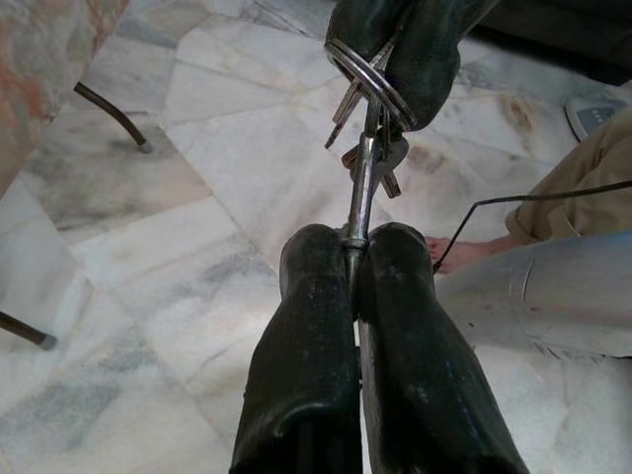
What distance is the surface at 91,52 from the camera at? Answer: About 74.6 cm.
Out of the surface at 24,79 and the surface at 250,97, which is closer in? Answer: The surface at 24,79.
Give me the range from the camera to the surface at 24,435. Answer: About 67.8 cm.
